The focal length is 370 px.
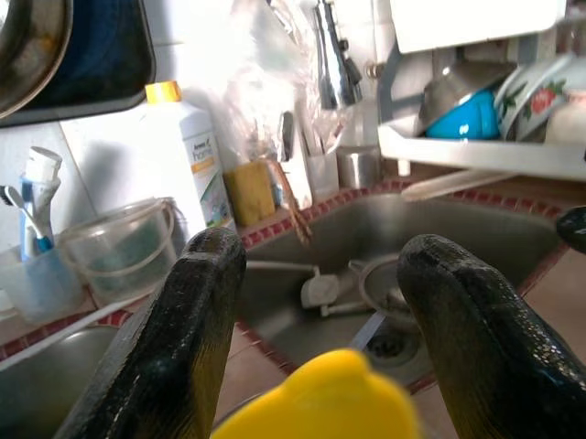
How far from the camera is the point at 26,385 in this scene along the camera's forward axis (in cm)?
38.5

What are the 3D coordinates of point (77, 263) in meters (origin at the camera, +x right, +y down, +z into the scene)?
(-0.236, 0.051, 0.395)

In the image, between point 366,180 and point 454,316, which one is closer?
point 454,316

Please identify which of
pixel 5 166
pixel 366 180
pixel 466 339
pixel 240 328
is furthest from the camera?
pixel 366 180

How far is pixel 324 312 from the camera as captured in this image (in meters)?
0.589

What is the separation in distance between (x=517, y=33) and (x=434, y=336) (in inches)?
20.57

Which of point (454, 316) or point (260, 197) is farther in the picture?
point (260, 197)

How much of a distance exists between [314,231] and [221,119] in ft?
0.759

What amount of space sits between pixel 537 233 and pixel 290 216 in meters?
0.351

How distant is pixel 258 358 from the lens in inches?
12.34

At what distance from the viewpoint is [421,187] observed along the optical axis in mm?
605

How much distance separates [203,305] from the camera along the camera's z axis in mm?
65

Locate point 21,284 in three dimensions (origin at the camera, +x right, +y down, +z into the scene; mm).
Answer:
(-297, 73, 395)

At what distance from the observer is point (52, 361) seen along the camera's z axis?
39.5cm

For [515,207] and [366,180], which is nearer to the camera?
[515,207]

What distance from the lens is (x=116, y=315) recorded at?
1.349 feet

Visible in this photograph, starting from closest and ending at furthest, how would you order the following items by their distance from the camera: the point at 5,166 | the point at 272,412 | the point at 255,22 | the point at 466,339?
the point at 466,339
the point at 272,412
the point at 5,166
the point at 255,22

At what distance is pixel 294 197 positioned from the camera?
0.606 metres

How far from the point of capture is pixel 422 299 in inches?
3.54

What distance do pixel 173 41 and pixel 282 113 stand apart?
177 mm

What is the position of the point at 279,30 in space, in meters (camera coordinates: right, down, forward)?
(-0.022, -0.249, 0.490)

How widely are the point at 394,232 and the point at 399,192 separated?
0.244ft

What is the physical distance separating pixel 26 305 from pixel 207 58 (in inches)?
15.35
